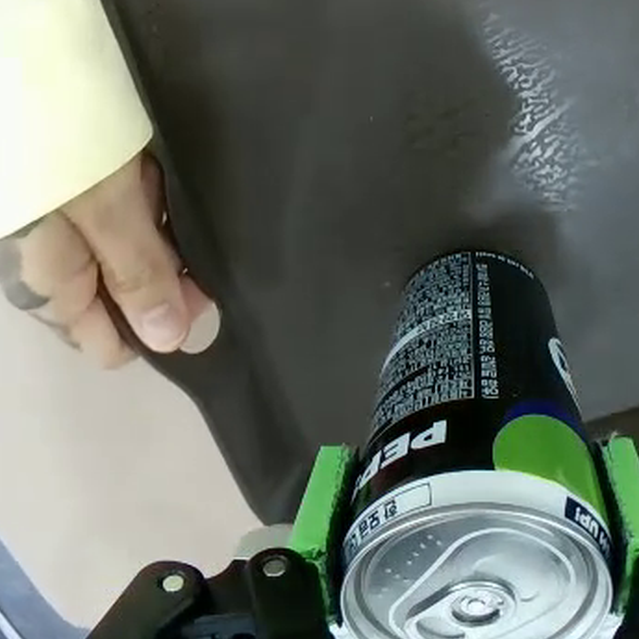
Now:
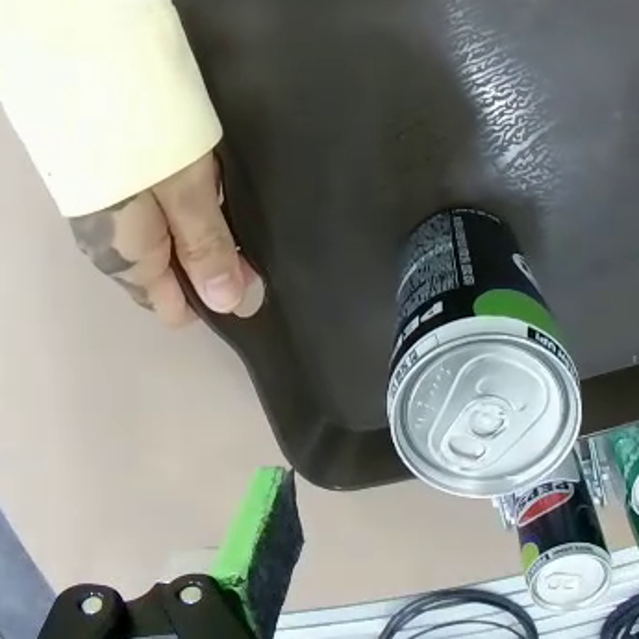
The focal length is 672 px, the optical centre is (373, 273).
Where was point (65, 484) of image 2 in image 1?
[45, 492]
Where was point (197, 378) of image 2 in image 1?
[176, 383]
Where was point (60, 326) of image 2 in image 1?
[27, 329]
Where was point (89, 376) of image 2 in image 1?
[62, 381]
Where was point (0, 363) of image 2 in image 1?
out of view
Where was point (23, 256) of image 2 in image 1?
out of view
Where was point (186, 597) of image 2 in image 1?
on the gripper
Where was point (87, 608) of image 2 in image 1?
on the gripper
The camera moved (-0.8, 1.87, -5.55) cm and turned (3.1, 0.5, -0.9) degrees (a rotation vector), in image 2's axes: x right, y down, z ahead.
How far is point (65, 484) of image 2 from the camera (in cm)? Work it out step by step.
Match in image 1: (45, 492)
Lens distortion: too large to triangulate
Depth by eye ≈ 56.5 cm
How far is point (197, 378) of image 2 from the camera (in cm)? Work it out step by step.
Match in image 1: (176, 383)
Lens distortion: too large to triangulate
Depth by eye ≈ 51.3 cm
